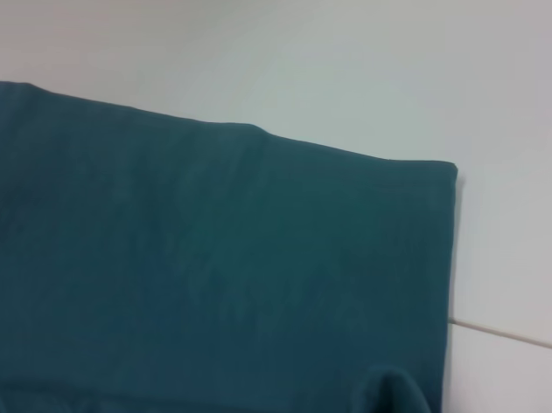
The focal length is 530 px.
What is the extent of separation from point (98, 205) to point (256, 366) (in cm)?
16.1

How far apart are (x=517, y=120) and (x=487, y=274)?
0.581 ft

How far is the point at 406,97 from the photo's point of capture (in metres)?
0.47

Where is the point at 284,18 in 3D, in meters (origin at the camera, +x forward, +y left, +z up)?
(0.568, -0.009, 0.200)

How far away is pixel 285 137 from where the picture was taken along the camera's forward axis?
0.43 metres

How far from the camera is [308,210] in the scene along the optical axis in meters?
0.37

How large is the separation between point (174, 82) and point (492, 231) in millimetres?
294

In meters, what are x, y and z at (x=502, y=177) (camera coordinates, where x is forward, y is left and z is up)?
(0.408, -0.174, 0.022)

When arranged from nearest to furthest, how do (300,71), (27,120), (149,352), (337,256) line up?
(149,352), (337,256), (27,120), (300,71)

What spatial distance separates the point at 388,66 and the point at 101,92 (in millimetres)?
262

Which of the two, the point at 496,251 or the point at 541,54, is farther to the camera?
the point at 541,54

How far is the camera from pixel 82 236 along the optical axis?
34.6 cm

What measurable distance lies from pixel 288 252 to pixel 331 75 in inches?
8.62

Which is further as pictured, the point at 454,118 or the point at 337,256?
the point at 454,118

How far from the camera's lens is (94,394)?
0.27m

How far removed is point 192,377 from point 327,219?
0.464 ft

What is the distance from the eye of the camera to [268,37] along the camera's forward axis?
1.776 feet

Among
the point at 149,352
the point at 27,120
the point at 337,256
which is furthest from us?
the point at 27,120

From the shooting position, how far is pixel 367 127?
0.45 m

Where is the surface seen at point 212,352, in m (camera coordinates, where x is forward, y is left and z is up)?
(0.294, 0.035, -0.081)

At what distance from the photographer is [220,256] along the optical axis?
1.120 feet

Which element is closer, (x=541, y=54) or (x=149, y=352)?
(x=149, y=352)

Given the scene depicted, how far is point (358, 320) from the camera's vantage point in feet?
1.02
